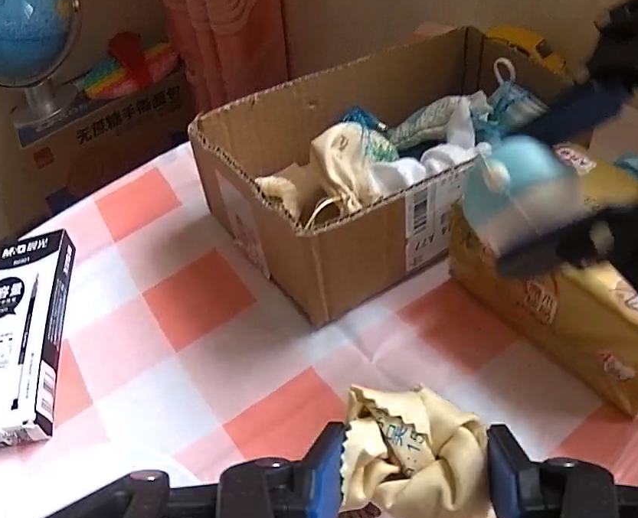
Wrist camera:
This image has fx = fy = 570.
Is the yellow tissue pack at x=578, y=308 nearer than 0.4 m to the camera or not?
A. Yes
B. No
A
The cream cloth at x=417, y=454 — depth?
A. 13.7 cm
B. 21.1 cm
A
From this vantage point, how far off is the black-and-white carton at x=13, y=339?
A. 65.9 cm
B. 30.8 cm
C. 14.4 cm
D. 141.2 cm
B
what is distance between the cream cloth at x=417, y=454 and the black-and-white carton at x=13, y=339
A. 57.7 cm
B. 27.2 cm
B
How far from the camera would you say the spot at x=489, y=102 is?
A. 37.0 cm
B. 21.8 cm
A
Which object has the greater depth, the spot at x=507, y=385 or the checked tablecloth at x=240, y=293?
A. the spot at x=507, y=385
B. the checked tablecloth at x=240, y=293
B
